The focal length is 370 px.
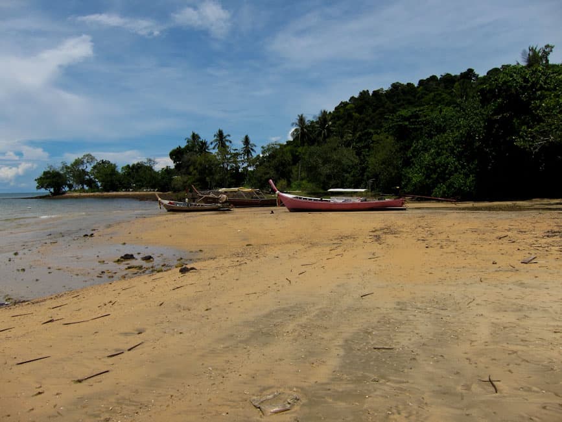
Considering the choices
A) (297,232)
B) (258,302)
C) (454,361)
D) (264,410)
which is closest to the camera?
(264,410)

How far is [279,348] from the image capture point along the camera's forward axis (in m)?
3.74

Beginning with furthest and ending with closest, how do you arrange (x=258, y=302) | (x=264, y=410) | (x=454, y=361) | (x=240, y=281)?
1. (x=240, y=281)
2. (x=258, y=302)
3. (x=454, y=361)
4. (x=264, y=410)

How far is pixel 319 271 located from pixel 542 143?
1916 centimetres

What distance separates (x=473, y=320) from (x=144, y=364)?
349 centimetres

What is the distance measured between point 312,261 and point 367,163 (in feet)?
130

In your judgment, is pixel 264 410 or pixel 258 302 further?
pixel 258 302

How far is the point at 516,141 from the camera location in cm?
2223

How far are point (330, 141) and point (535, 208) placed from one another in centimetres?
3470

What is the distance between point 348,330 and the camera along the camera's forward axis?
4.09m

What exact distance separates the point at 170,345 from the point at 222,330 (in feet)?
1.93

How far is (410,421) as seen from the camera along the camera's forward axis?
8.36 ft

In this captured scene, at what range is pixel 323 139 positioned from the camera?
68.9 meters

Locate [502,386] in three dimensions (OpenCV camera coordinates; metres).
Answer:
(1.71, 1.35, 2.86)

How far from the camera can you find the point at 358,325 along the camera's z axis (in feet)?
13.8

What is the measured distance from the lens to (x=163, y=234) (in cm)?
1605

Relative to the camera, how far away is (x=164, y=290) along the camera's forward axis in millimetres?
6324

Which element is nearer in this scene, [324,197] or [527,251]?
[527,251]

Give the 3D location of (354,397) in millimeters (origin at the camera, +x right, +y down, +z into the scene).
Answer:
(567, 1430, 2850)

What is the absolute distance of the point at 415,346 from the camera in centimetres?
360

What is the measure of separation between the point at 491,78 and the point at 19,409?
32097 mm

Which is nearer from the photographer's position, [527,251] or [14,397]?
[14,397]

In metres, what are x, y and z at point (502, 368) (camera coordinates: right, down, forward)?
(1.85, 1.32, 3.12)
